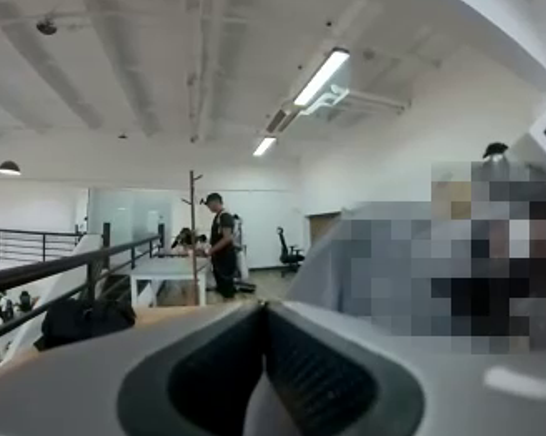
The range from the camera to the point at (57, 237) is 5.48 metres.
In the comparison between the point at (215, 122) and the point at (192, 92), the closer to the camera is the point at (192, 92).
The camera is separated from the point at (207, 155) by 6.37 metres.
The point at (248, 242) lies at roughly 6.65 metres from the camera.
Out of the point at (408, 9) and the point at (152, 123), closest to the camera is the point at (408, 9).
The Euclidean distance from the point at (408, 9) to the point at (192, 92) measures 3.78 metres.
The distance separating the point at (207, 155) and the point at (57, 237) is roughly 4.72 metres.
